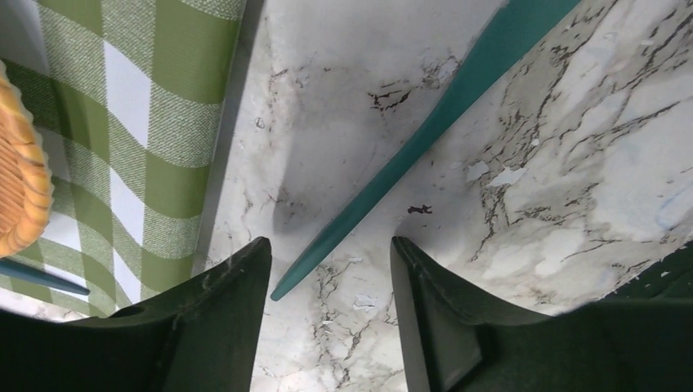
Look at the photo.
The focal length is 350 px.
Find the distance between the spot at (296, 181) and the camera.
A: 47.8 cm
B: 31.7 cm
C: 13.9 cm
D: 21.0 cm
Answer: C
distance from camera to the spot at (359, 285)?
A: 5.4 cm
B: 17.2 cm
C: 3.0 cm
D: 9.7 cm
Answer: B
What's the length of the vector from the spot at (674, 214) to the spot at (301, 25)?
A: 14.2 cm
B: 21.6 cm
Answer: A
24 cm — is the spot at (674, 214) closer than that to the camera?
A: Yes
B: No
Answer: A
The spot at (301, 25) — depth?
A: 10.4 cm
B: 6.7 cm
Answer: A
